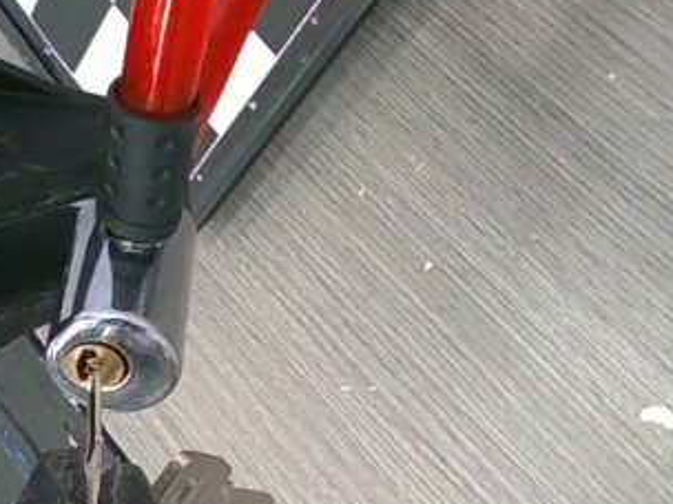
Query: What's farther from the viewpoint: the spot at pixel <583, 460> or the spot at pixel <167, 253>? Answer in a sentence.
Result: Between the spot at pixel <167, 253> and the spot at pixel <583, 460>, the one that lies farther from the camera is the spot at pixel <583, 460>.
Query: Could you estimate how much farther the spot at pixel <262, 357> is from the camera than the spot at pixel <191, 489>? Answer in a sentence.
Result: The additional distance from the camera to the spot at pixel <262, 357>, beyond the spot at pixel <191, 489>, is 8 in.
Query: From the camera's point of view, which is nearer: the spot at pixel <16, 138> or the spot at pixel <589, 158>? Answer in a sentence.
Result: Measured from the camera, the closer of the spot at pixel <16, 138> and the spot at pixel <589, 158> is the spot at pixel <16, 138>.
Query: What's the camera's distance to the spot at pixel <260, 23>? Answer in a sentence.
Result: The depth of the spot at pixel <260, 23> is 13 in.
